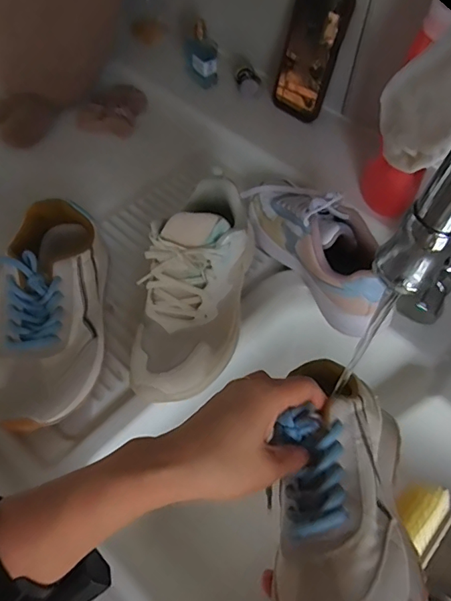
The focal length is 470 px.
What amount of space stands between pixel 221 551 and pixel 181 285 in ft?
1.332

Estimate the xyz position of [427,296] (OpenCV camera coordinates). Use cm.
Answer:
(19.4, -0.4, 45.4)

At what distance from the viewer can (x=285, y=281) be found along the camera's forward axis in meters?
0.555

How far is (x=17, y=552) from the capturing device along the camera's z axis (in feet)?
0.831

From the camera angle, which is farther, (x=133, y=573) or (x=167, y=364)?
(x=133, y=573)

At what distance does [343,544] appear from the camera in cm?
28.4

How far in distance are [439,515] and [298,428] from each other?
0.461 feet

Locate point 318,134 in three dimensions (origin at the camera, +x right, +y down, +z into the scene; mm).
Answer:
(131, -234, 663)

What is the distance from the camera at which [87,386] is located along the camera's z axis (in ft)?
1.512

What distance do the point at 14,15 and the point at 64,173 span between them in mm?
202

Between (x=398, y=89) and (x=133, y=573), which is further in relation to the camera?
(x=133, y=573)

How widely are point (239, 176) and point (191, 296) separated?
0.920ft

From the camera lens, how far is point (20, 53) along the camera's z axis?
2.096ft

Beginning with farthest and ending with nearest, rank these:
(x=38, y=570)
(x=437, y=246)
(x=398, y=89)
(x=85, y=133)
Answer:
1. (x=85, y=133)
2. (x=38, y=570)
3. (x=398, y=89)
4. (x=437, y=246)

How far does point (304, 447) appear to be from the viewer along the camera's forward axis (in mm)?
342

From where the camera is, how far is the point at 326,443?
324mm

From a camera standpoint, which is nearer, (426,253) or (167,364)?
(426,253)

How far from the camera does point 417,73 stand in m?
0.223

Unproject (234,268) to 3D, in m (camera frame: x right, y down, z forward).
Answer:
(0.009, -0.034, 0.495)

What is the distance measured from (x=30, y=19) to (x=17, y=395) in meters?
0.491

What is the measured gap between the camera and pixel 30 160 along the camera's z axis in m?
0.646

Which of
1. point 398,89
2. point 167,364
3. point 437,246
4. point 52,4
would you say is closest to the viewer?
point 437,246

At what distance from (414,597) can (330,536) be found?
2.18 inches
